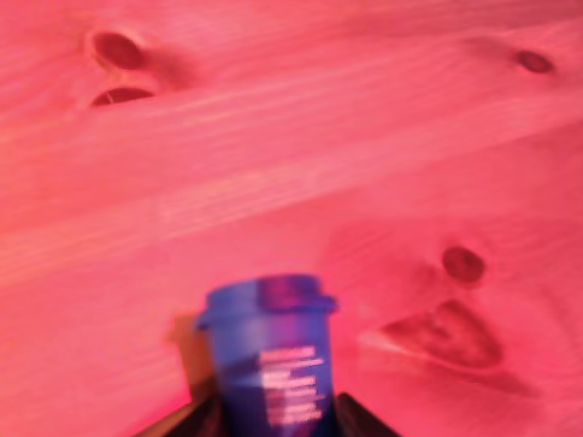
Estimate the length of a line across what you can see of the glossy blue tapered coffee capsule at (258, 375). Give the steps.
Real size ≈ 2.7 cm
Edges: (215, 375), (330, 375)
Apparent size = 330 − 215 = 115 px
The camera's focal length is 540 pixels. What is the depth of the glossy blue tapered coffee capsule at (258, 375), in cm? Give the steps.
Distance = focal length × real size ÷ apparent size = 540 × 2.7 ÷ 115 = 12.7 cm
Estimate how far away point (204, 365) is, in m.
0.146
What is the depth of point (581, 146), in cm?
21.5
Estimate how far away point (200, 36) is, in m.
0.185
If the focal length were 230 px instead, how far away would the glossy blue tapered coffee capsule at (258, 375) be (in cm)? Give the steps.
Distance = focal length × real size ÷ apparent size = 230 × 2.7 ÷ 115 = 5.4 cm
